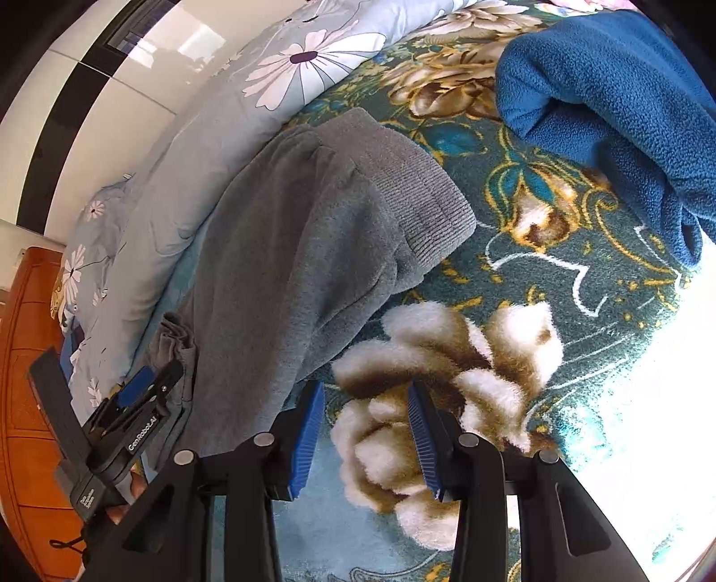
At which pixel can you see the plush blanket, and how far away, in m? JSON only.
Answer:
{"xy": [560, 278], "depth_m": 0.126}

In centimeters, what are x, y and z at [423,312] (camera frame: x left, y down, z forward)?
(-3.7, -0.1, 16.5)

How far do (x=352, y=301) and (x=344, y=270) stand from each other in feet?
0.056

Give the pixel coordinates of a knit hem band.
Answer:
(412, 188)

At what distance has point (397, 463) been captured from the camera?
15.3 cm

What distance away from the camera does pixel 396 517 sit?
14.4 centimetres

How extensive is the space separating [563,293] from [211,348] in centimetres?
26.8

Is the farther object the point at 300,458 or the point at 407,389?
the point at 407,389

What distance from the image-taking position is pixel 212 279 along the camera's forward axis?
0.220 metres

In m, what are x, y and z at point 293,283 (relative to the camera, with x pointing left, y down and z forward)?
(0.037, -0.017, 0.144)

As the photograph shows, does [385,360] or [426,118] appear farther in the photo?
[426,118]

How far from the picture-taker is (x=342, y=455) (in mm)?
172

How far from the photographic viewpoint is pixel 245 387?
0.186 meters

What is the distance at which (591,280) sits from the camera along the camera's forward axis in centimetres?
11.6

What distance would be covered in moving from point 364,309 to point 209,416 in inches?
7.45

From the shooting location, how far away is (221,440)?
201 mm

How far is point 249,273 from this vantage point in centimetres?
18.8

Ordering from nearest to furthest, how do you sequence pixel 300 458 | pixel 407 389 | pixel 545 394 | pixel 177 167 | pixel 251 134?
pixel 300 458
pixel 545 394
pixel 407 389
pixel 251 134
pixel 177 167

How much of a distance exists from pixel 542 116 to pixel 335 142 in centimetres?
14.7
